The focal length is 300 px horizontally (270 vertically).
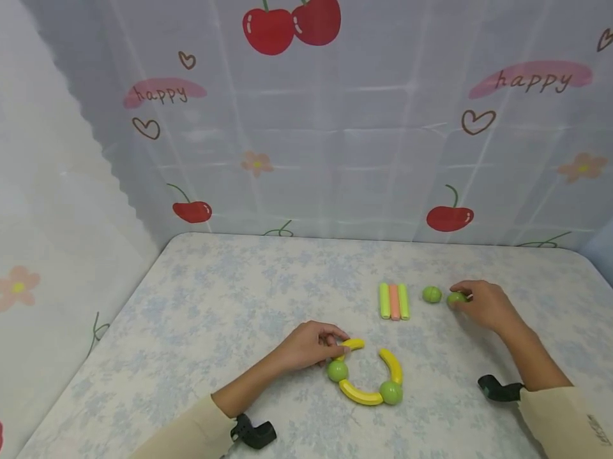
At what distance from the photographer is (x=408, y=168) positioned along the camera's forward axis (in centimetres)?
61.0

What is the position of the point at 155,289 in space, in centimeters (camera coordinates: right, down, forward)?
(-34.3, 15.2, 68.0)

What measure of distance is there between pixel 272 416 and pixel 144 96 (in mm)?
651

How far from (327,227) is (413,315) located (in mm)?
289

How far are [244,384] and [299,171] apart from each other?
1.458 feet

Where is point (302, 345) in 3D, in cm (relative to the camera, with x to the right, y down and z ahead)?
(-0.7, 20.6, 48.8)

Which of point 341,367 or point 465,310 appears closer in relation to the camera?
point 341,367

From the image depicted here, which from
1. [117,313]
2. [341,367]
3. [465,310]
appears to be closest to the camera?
[341,367]

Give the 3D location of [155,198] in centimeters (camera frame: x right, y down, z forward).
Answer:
(-36.0, -8.2, 71.4)

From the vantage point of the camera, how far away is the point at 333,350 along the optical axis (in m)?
0.512

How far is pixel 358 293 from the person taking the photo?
0.645 metres

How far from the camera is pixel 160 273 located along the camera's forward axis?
2.356ft

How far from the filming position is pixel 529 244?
2.376 feet

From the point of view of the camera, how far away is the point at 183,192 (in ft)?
2.364

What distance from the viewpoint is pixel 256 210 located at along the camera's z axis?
74.6 cm

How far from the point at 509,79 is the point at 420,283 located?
432mm

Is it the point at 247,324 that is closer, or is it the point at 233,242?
the point at 247,324

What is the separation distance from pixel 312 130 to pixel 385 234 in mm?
338

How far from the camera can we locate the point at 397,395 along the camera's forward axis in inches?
18.48

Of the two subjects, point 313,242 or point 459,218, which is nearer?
point 459,218

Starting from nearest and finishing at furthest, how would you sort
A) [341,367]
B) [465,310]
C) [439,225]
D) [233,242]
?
1. [341,367]
2. [465,310]
3. [439,225]
4. [233,242]

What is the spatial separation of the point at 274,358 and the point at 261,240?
0.389 metres

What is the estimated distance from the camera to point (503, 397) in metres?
0.449
